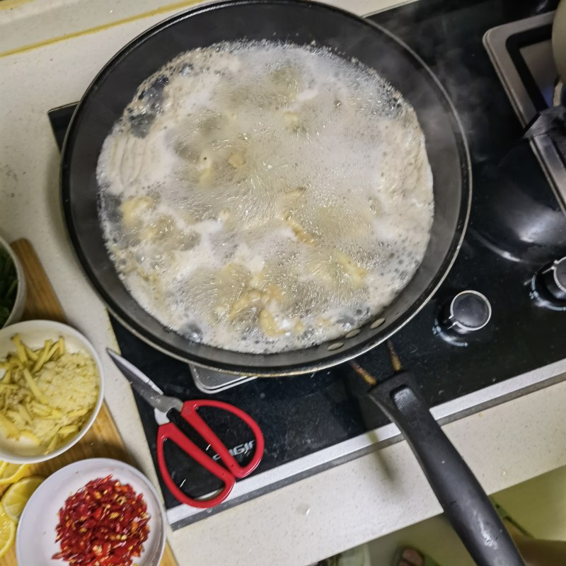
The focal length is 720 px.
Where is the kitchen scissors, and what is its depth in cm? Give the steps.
Position in the image: (181, 427)
Edges: (107, 348), (235, 482)
Size in the image = √((235 − 107)² + (482 − 348)²) = 185 px
Real size ≈ 15.8 cm
Depth = focal length × real size ÷ size in the image = 720 × 15.8 ÷ 185 = 61.5 cm
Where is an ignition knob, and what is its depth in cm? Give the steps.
Position in the image: (464, 314)
Edges: (437, 329), (488, 301)
Size in the image = √((488 − 437)² + (329 − 301)²) = 58 px
Real size ≈ 5.2 cm
Depth = focal length × real size ÷ size in the image = 720 × 5.2 ÷ 58 = 64.6 cm
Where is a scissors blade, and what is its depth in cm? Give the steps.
Position in the image: (145, 385)
Edges: (106, 350), (180, 412)
Size in the image = √((180 − 106)² + (412 − 350)²) = 97 px
Real size ≈ 8.2 cm
Depth = focal length × real size ÷ size in the image = 720 × 8.2 ÷ 97 = 60.9 cm
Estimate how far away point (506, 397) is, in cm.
65.0
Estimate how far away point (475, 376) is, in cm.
64.8
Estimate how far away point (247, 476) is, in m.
0.62
